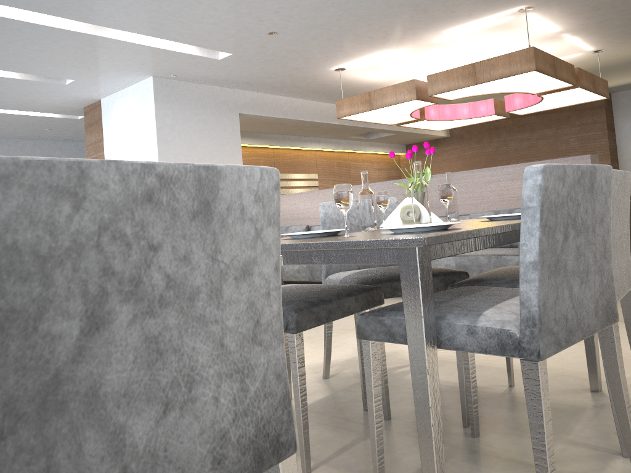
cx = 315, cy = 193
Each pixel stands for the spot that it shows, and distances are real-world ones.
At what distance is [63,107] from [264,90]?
2757 mm

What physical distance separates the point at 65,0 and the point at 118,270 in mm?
4284

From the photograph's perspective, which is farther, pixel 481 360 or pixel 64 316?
pixel 481 360

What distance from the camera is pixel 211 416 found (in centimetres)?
61

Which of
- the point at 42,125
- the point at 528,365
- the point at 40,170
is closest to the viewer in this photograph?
the point at 40,170

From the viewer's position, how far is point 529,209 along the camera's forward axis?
107cm

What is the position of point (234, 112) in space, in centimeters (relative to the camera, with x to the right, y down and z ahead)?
(-107, -107, 717)

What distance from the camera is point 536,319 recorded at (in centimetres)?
105

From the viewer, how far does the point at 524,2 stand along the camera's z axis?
4955 millimetres

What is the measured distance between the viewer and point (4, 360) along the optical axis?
17.4 inches

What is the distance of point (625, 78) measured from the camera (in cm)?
859

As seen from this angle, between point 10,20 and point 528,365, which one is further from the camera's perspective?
point 10,20

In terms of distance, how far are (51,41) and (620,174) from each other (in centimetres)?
490

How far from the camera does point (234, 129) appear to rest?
7150mm

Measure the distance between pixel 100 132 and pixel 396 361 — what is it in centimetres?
591

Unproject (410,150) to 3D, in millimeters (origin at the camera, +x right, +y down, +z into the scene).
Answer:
(319, -144, 1826)

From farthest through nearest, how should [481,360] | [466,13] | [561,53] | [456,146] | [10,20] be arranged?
[456,146] > [561,53] > [466,13] > [10,20] > [481,360]

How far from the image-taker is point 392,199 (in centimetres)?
249

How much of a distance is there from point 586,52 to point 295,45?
383 centimetres

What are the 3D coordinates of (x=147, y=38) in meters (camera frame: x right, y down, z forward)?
(-1.63, -1.51, 5.29)

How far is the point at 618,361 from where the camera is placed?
130 cm

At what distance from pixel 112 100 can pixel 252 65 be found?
6.70 ft
